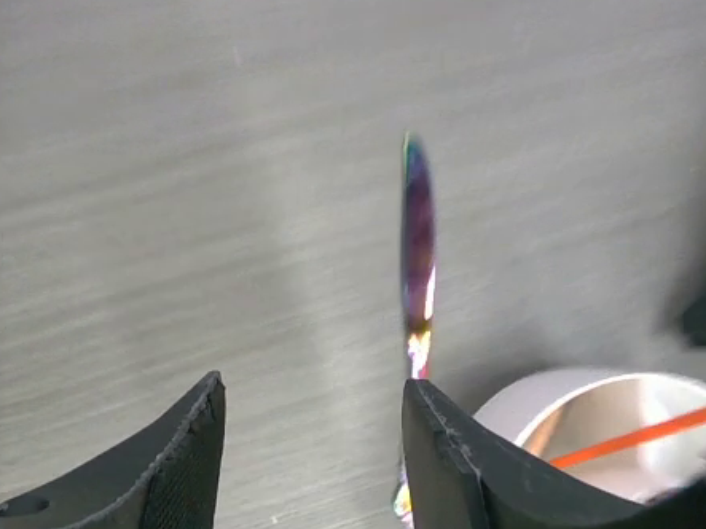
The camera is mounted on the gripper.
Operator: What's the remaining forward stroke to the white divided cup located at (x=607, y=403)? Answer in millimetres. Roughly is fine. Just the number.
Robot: 108
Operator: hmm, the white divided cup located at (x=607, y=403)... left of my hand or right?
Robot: right
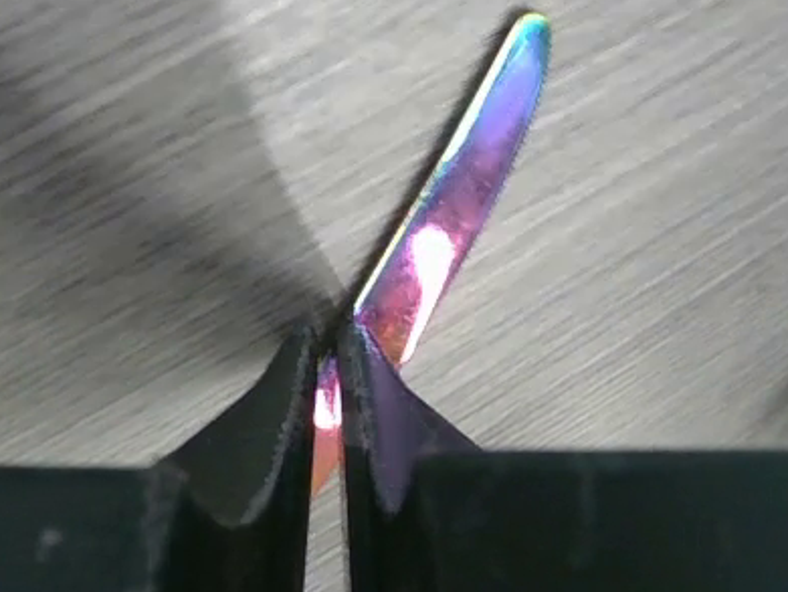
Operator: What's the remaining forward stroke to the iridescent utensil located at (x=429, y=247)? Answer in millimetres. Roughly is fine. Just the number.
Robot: 11
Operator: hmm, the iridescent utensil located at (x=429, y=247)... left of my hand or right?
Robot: right
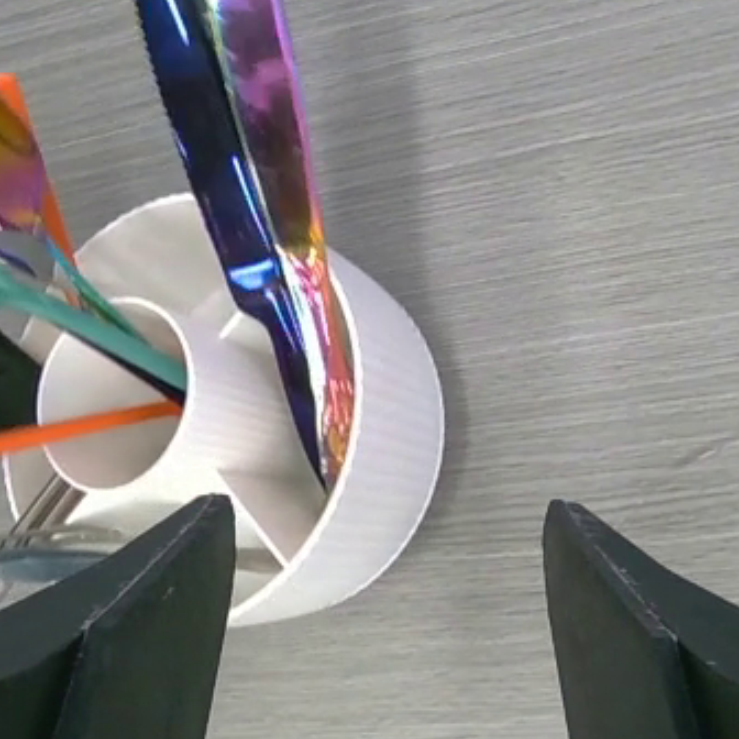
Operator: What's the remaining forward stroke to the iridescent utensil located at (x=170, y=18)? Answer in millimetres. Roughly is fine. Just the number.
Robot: 138
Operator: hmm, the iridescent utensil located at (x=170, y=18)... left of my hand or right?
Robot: left
